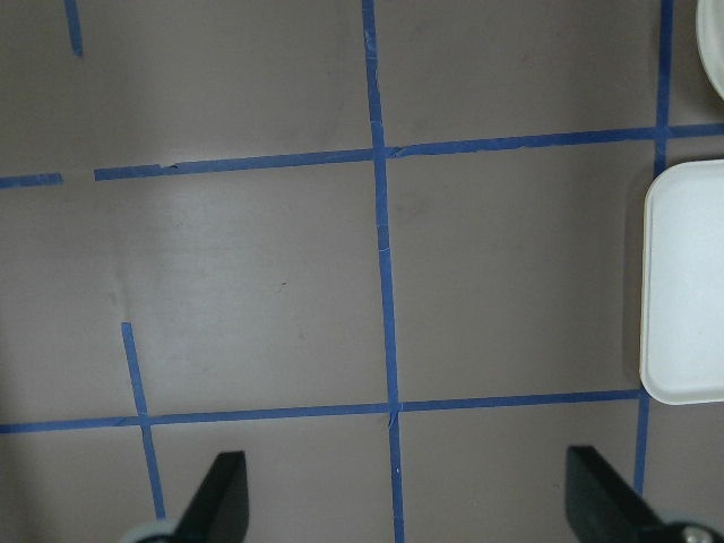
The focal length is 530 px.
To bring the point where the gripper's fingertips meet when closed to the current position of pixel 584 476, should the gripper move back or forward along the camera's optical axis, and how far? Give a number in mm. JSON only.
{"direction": "back", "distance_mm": 27}

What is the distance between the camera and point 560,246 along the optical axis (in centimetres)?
46.5

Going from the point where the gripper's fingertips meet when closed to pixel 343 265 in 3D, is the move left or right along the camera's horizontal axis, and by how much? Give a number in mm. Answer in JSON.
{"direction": "left", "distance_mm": 31}

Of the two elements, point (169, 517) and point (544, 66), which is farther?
point (169, 517)

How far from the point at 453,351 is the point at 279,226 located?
196 millimetres

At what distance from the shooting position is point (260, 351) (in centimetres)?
49.6

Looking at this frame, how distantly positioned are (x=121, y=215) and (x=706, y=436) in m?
0.586

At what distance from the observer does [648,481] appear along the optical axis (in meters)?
0.520

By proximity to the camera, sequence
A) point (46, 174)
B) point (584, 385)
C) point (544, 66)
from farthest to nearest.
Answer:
point (584, 385) > point (46, 174) > point (544, 66)

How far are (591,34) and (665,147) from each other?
0.114 meters

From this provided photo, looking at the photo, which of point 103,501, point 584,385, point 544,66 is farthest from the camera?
point 103,501

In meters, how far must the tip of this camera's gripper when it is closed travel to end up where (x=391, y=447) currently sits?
0.376

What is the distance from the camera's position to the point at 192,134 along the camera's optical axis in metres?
0.449

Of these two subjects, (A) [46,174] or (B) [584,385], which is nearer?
(A) [46,174]

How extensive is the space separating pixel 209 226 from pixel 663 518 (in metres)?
0.531

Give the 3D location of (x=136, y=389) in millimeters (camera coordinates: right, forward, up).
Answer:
(-221, 509, -114)

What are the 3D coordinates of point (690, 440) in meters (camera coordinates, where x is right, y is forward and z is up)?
(0.316, 0.508, -0.164)

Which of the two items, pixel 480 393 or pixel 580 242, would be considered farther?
pixel 480 393

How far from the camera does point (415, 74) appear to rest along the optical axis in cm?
43.3

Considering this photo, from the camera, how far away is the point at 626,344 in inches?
19.11

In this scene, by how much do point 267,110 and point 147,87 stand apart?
0.335 ft

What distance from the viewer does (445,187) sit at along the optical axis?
0.455 metres

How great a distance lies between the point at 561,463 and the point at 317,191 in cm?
35.4

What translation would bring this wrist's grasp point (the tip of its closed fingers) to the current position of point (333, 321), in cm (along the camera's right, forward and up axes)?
(-4.1, 32.7, 1.1)

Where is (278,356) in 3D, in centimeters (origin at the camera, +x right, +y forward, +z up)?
(-8.1, 49.7, -8.1)

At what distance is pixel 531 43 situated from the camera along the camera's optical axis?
1.395 ft

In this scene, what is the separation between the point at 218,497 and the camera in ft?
0.397
